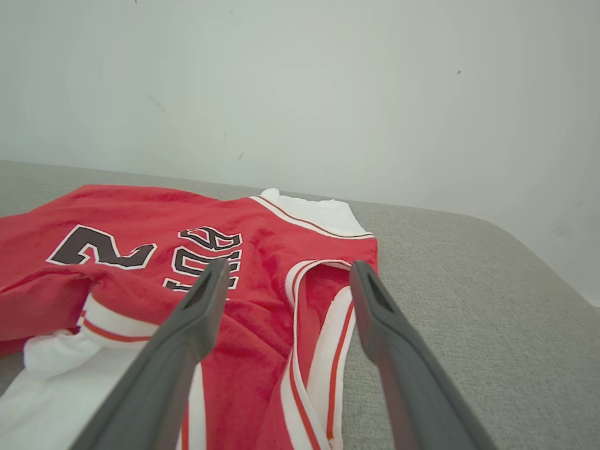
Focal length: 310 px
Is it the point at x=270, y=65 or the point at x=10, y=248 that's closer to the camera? point at x=10, y=248
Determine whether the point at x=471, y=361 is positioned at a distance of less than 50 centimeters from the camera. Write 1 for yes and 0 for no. 1
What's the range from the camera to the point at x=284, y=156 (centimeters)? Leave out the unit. 61.9
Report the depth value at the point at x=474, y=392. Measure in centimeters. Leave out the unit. 18.9
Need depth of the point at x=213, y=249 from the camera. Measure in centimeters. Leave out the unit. 26.2
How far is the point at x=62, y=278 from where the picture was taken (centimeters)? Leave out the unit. 13.5
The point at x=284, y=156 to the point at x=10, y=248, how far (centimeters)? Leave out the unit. 46.8
